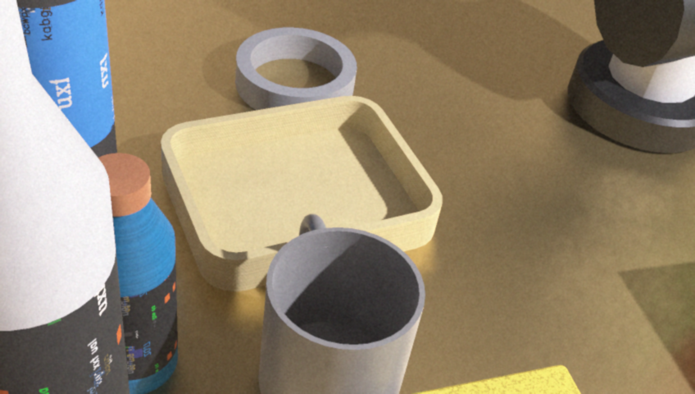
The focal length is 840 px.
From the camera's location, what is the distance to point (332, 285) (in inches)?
19.76

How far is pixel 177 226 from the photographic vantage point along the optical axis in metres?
0.57

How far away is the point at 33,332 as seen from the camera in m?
0.32

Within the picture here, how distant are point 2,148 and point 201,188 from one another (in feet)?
1.04

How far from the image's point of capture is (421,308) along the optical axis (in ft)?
1.43

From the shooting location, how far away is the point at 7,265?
29.6 centimetres

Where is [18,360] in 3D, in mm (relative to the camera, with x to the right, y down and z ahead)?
(-129, 64, 332)

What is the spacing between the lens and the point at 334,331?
1.709 feet

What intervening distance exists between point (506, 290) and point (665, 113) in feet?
0.75

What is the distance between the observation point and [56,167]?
11.73 inches

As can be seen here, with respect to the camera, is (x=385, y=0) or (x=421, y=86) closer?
(x=421, y=86)

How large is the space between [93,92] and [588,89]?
39.8cm

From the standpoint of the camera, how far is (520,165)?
2.189 ft

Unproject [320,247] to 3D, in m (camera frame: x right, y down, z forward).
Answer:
(-0.015, 0.028, 0.476)

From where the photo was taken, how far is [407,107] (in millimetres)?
705

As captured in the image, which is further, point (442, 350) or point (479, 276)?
point (479, 276)

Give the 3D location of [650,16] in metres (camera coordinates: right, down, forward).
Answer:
(0.229, -0.136, 0.638)

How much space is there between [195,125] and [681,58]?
379mm

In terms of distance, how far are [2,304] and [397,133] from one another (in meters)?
0.37

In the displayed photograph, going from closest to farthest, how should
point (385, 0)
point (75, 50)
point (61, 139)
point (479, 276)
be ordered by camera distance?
1. point (61, 139)
2. point (75, 50)
3. point (479, 276)
4. point (385, 0)

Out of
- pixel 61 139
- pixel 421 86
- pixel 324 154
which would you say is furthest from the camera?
pixel 421 86

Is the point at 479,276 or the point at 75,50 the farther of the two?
the point at 479,276

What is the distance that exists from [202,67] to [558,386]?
39.9 cm
